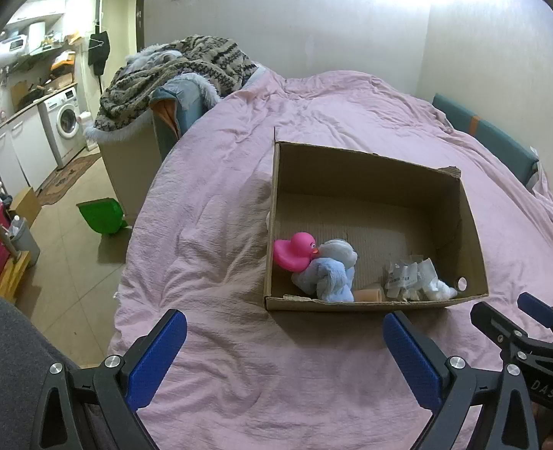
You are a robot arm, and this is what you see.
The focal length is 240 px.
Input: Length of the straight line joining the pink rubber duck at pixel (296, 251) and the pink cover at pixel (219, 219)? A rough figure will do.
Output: 7 inches
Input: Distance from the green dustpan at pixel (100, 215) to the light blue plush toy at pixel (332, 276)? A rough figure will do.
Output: 44 inches
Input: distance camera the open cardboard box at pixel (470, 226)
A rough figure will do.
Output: 10 inches
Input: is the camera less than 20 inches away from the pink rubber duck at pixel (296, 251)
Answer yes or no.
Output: yes
